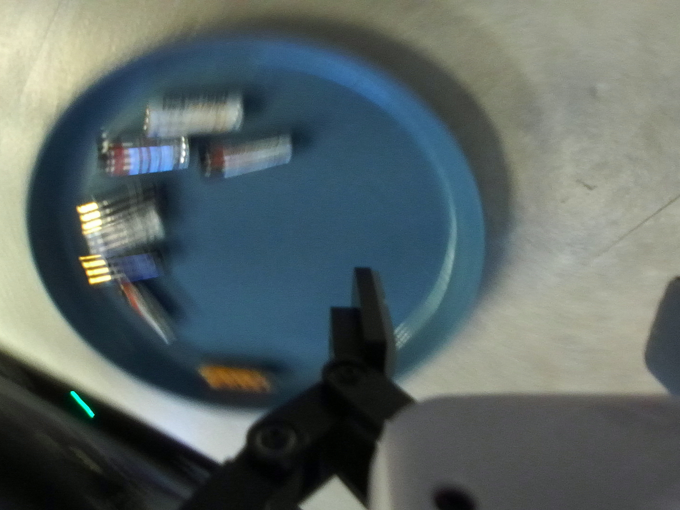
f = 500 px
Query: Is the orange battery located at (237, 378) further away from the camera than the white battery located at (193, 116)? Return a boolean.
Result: true
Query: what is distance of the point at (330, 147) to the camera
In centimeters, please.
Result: 25.8 centimeters, roughly.
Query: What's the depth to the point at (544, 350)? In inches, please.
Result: Its depth is about 13.4 inches.
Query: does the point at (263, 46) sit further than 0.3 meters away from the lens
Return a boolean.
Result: false
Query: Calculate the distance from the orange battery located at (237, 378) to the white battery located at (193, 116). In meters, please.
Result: Estimated: 0.179 meters.
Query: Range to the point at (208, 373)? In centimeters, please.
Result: 33.0 centimeters or so.
